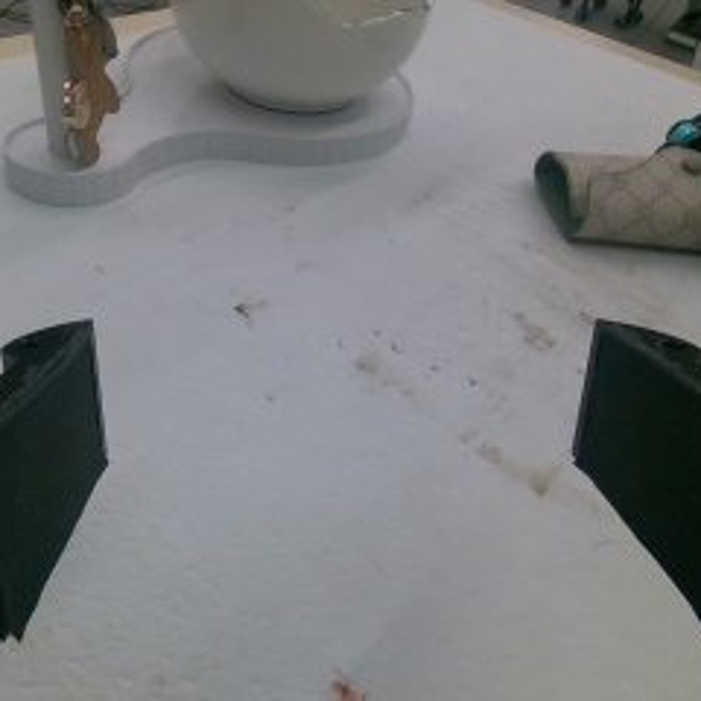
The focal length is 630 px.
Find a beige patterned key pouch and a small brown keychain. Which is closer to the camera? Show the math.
Beige patterned key pouch: at (673, 200), depth ≈ 30.1 cm
Small brown keychain: at (92, 94), depth ≈ 25.7 cm
Depths: 25.7 < 30.1
Answer: small brown keychain
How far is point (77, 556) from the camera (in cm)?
16.1
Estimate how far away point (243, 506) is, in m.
0.18
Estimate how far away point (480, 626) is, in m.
0.16
